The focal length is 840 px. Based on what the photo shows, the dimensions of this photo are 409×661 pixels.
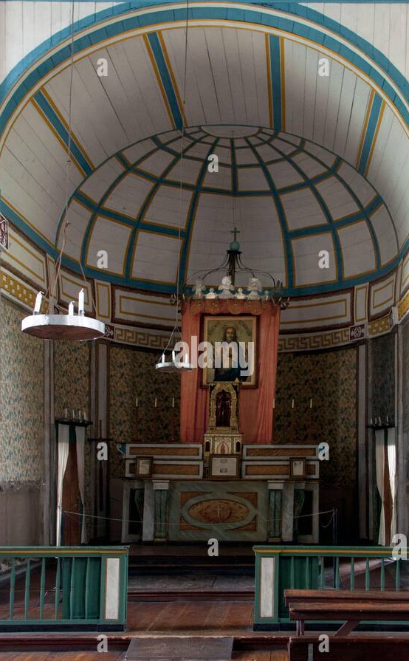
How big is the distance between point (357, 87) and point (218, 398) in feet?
16.9

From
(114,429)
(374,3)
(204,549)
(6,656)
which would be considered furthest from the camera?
(114,429)

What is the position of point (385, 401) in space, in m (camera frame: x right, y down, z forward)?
(2.64, 1.03, 12.11)

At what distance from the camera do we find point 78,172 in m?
11.2

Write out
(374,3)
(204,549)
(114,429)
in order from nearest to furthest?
(374,3), (204,549), (114,429)

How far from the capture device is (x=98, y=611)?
6.79m

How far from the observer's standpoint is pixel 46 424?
10.9m

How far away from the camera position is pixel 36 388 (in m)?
10.5

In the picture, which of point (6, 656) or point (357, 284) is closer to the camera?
point (6, 656)

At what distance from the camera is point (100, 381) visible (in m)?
13.1

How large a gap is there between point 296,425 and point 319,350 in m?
1.35

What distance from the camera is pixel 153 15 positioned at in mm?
9226

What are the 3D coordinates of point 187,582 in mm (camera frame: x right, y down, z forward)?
(-187, 2824, 9230)

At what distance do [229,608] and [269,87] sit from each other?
6205 millimetres

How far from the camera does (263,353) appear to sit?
13498 mm

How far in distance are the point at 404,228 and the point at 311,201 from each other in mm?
3731

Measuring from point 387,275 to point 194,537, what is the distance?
15.7 ft

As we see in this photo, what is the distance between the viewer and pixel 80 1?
9158 mm

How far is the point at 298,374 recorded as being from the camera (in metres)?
14.5

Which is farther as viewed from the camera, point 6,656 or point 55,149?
point 55,149

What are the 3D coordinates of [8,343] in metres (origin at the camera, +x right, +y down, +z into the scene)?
(-2.19, 0.15, 9.39)

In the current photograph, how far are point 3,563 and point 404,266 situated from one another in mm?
6215

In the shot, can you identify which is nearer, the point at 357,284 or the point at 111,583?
the point at 111,583
